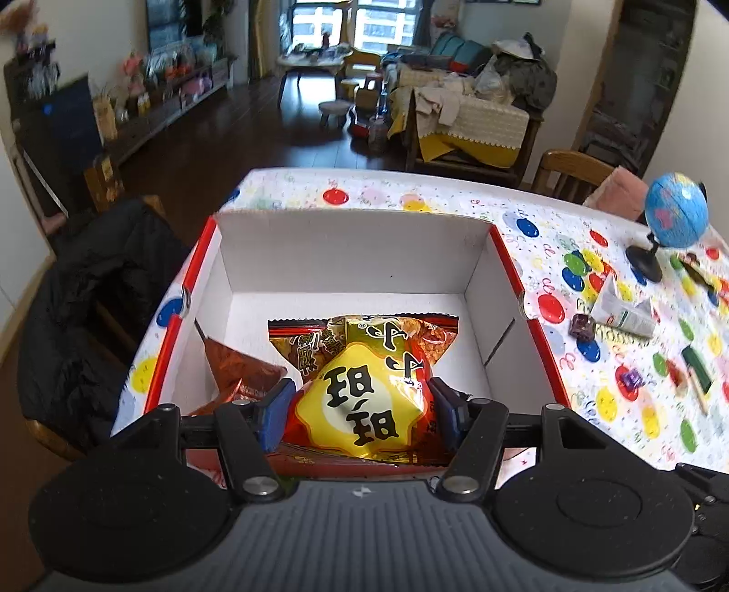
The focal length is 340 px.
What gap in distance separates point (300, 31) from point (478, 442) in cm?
518.2

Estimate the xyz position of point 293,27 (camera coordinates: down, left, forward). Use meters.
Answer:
(-3.796, 0.926, 3.467)

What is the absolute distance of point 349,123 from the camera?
8.658 feet

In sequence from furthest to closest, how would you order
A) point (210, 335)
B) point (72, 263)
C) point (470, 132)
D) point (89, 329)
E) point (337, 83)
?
1. point (337, 83)
2. point (470, 132)
3. point (89, 329)
4. point (72, 263)
5. point (210, 335)

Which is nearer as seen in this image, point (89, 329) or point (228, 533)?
point (228, 533)

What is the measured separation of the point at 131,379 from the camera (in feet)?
0.946

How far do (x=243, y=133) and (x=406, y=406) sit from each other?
2875mm

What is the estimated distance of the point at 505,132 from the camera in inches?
68.03

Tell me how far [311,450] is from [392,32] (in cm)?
505.3

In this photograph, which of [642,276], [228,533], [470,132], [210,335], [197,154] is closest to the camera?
[228,533]

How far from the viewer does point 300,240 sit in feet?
1.083

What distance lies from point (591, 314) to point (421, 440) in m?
0.405

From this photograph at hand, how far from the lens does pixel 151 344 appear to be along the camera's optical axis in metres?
0.318

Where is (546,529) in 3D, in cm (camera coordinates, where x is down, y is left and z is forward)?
(3.9, -3.2, 4.3)

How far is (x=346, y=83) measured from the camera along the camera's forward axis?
3052 millimetres

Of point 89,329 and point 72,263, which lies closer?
point 72,263

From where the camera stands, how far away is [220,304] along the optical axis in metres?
0.327

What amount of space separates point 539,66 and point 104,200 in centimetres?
278.9

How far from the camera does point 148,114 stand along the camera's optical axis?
201.6 cm

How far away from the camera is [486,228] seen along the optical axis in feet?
1.064

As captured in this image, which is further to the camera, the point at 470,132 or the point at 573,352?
the point at 470,132

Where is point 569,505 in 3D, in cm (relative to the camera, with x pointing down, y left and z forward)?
(3.8, -3.9, 4.7)

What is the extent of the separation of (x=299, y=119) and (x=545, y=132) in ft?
6.614
